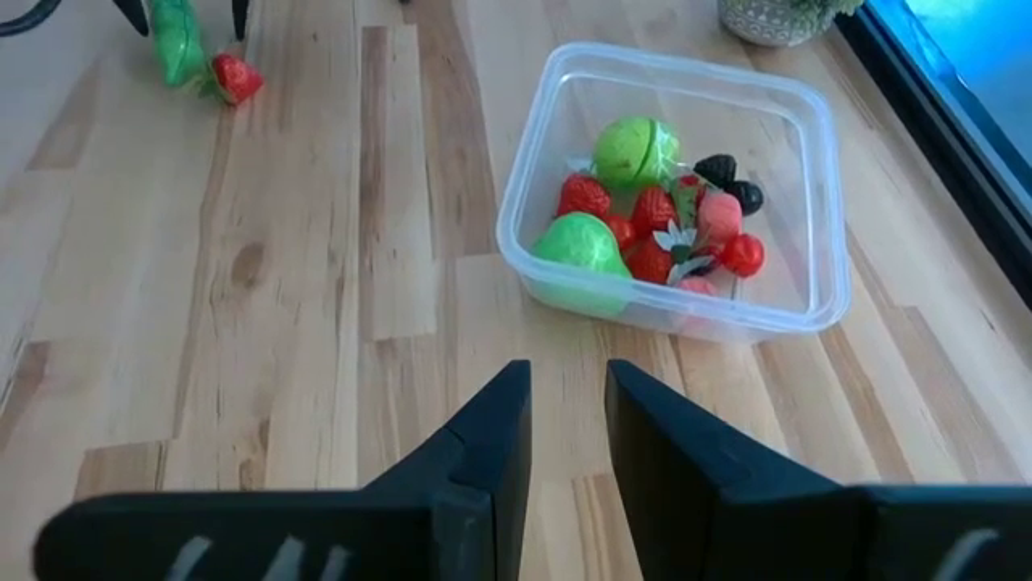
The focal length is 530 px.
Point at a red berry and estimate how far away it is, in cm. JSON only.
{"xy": [744, 250], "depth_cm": 30.8}
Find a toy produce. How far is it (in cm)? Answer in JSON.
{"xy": [636, 155], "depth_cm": 31.3}
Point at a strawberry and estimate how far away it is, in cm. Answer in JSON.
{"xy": [582, 194], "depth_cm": 31.8}
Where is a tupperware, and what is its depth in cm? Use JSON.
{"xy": [624, 79], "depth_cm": 33.8}
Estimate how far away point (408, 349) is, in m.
0.285
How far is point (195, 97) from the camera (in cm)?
35.9
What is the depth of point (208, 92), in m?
0.362
